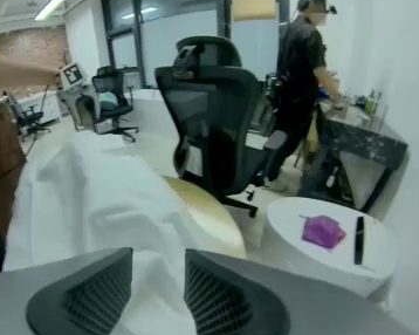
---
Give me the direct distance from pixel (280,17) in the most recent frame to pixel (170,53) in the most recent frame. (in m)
1.77
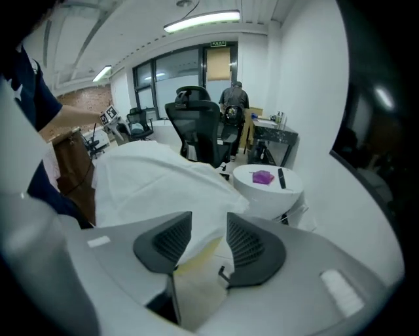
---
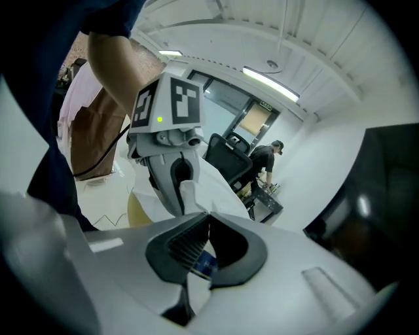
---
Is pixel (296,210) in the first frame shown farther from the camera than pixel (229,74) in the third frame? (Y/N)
N.
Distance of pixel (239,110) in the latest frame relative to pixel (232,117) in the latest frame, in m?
0.31
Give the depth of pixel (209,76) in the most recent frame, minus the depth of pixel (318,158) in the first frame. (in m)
1.80
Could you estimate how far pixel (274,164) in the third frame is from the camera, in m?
2.02
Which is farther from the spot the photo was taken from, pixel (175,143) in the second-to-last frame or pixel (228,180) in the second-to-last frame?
pixel (175,143) in the second-to-last frame
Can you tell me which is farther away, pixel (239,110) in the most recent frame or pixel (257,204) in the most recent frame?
pixel (239,110) in the most recent frame
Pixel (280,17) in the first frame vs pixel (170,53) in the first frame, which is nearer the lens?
pixel (280,17) in the first frame
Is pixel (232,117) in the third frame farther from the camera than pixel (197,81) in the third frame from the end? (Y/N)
Y.
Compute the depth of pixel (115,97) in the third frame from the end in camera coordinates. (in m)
2.22
